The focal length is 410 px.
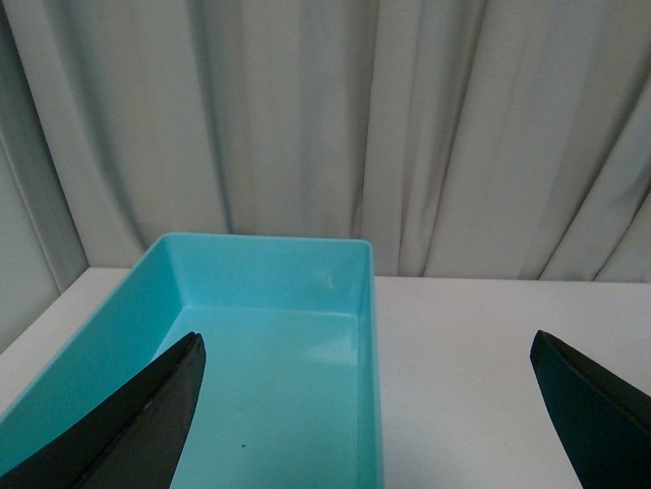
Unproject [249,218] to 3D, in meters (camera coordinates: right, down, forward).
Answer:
(-0.096, -0.041, 0.520)

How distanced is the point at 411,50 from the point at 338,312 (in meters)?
0.295

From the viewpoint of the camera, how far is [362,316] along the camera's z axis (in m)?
0.445

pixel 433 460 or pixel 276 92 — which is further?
pixel 276 92

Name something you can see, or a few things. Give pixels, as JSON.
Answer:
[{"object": "open turquoise rectangular bin", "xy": [264, 273]}]

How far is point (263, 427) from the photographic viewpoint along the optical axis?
360 millimetres

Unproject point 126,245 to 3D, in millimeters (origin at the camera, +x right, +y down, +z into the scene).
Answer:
(-265, -7, 539)

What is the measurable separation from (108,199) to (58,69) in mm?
148

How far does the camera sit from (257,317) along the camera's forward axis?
489mm

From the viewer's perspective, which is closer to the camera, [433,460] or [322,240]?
[433,460]

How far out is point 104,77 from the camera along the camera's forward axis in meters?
0.431

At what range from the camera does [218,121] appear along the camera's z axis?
454 millimetres

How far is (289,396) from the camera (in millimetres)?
390

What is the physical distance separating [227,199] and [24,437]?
1.027 ft

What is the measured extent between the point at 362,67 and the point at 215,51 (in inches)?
6.04

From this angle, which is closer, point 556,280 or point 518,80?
point 518,80

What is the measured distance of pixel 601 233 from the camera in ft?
1.700

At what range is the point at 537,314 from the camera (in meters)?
0.511
